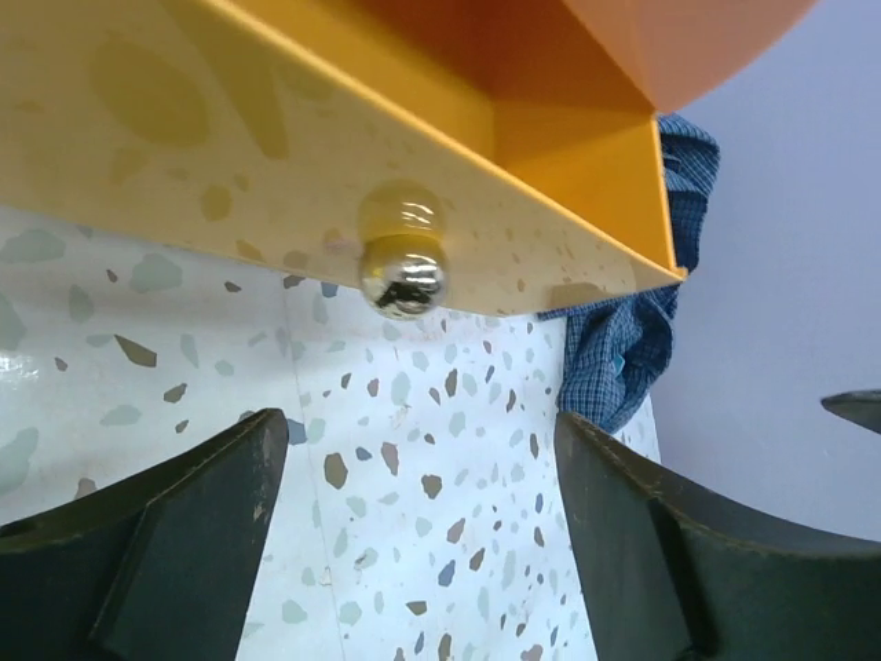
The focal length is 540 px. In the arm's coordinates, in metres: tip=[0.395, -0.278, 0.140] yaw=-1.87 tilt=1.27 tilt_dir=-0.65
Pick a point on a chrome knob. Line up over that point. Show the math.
Chrome knob: pixel (402, 269)
Going straight down, the gripper lands at: (201, 442)
Gap right in the picture ≈ -0.025 m (measured in the arm's xy plane; from this camera angle, the point appears right of the landing spot)
Gap up in the picture ≈ 0.034 m
Picture right, in the arm's axes = (cos(yaw), sin(yaw)) = (cos(-1.87), sin(-1.87)) = (-0.295, -0.956)
Picture up, in the arm's axes = (-sin(yaw), cos(yaw)) = (0.956, -0.295)
Move = gap right · picture right + gap up · picture up = -0.025 · (-0.295, -0.956) + 0.034 · (0.956, -0.295) = (0.040, 0.014) m
Goal = tip + move = (0.395, -0.278) + (0.040, 0.014) = (0.435, -0.264) m
Length of the move = √(0.040² + 0.014²) = 0.042 m
Lined up before the move (within 0.02 m)? 0.042 ≥ 0.02, so no
